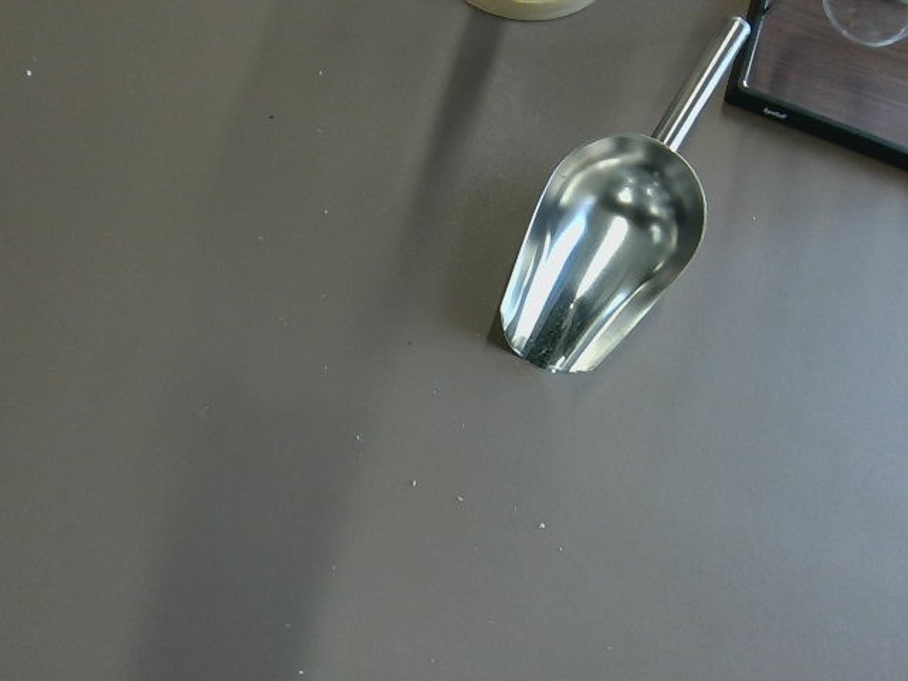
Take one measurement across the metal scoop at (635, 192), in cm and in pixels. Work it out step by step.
Actual size ≈ 9.0 cm
Edges: (580, 147), (698, 244)
Size in the image = √((698 - 580)² + (244 - 147)²) = 153 px
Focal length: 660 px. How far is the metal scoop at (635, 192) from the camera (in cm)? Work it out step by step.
Distance = focal length × actual size / size in the image = 660 × 9.0 / 153 = 38.8 cm
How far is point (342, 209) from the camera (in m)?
0.409
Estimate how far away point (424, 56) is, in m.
0.431
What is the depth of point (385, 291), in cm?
40.4
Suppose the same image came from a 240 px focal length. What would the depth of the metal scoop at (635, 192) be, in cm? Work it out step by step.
Distance = focal length × actual size / size in the image = 240 × 9.0 / 153 = 14.1 cm
